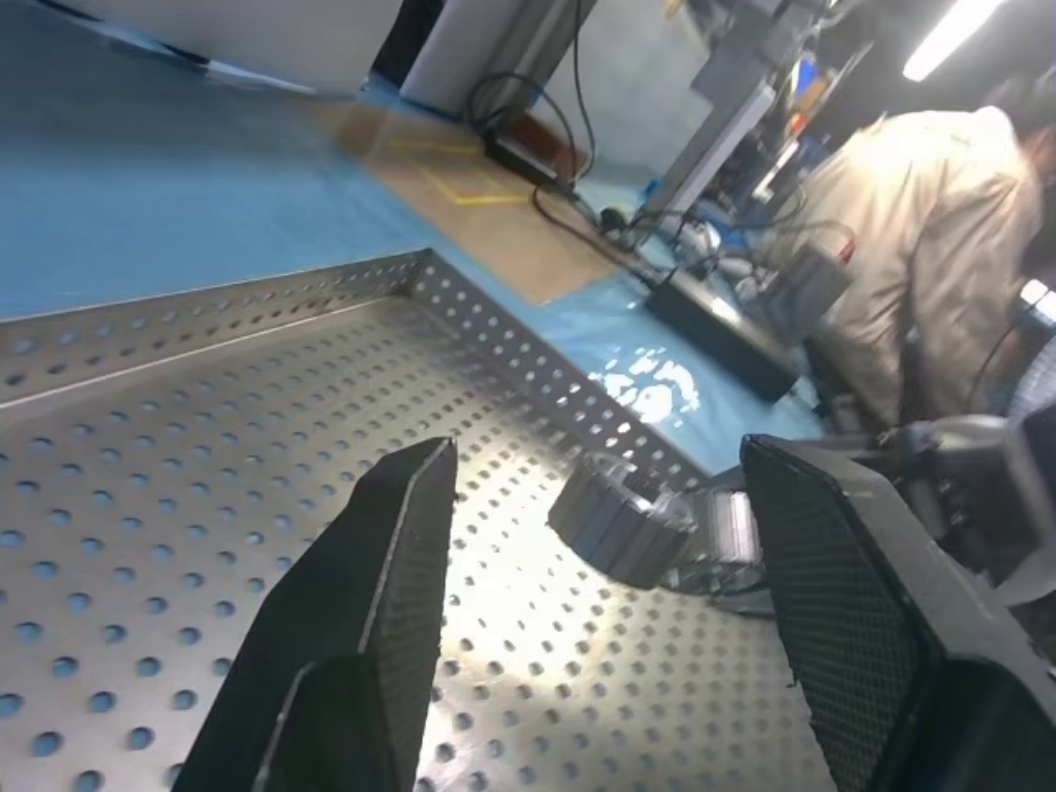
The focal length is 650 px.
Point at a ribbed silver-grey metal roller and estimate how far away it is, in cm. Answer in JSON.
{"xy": [617, 515], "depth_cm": 15.9}
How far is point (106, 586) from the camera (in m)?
0.197
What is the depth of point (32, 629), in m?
0.178
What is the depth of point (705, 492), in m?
0.188
